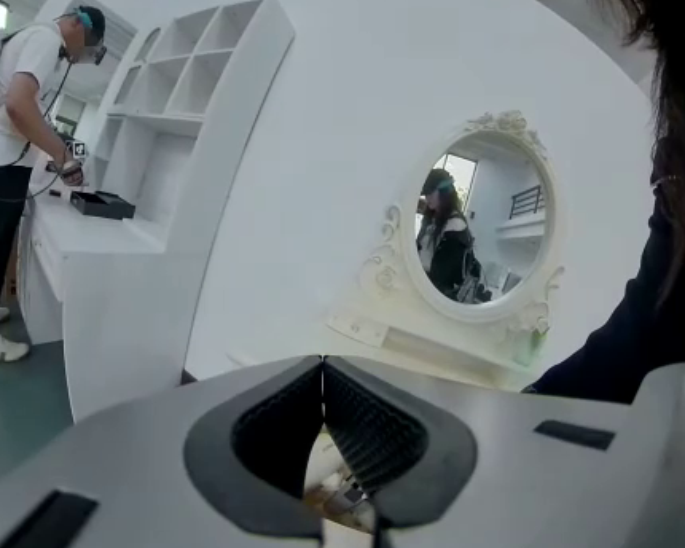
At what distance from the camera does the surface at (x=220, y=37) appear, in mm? approximately 676 mm
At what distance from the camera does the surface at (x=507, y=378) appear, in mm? approximately 611 mm
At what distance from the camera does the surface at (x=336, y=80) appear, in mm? approximately 754 mm
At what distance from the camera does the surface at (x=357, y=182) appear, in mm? approximately 768 mm
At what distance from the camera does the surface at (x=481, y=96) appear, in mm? approximately 625 mm
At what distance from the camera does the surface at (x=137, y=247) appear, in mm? approximately 685 mm
